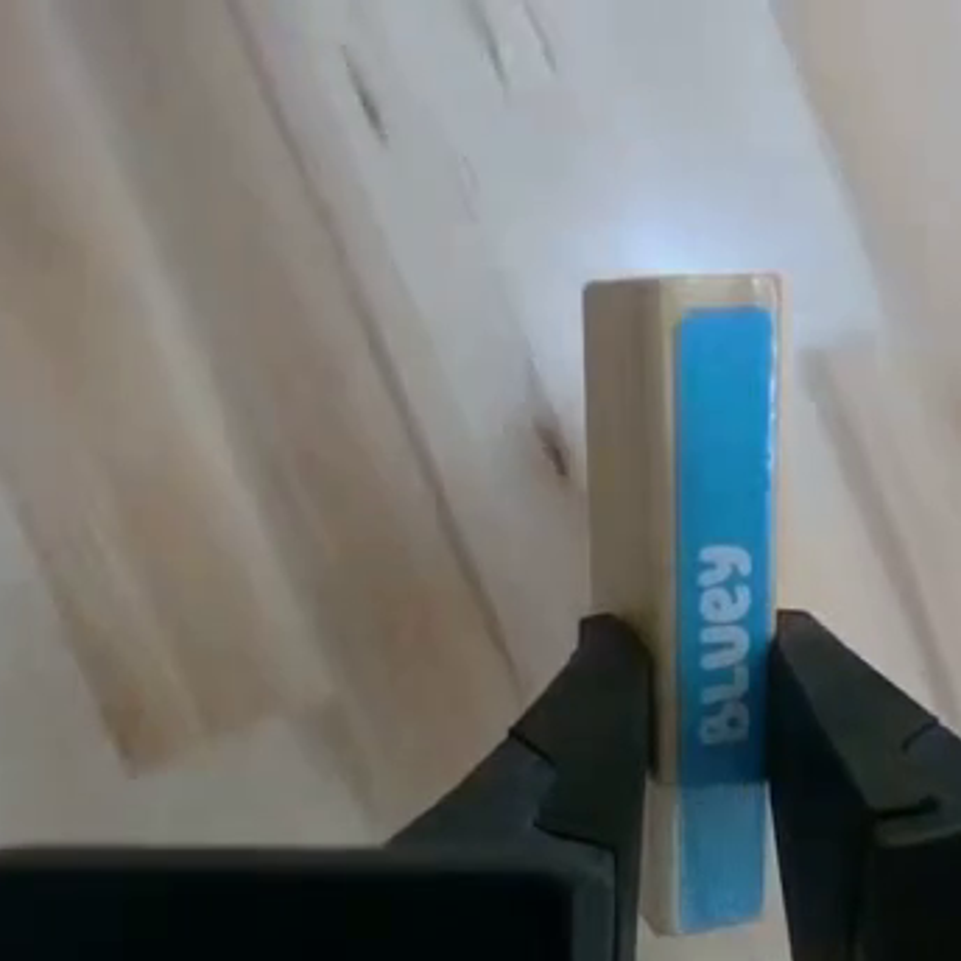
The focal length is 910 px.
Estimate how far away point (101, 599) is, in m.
0.178
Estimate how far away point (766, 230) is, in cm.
18.0
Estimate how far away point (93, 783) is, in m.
0.179
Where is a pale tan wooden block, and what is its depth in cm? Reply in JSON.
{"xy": [683, 599], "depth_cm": 9.6}
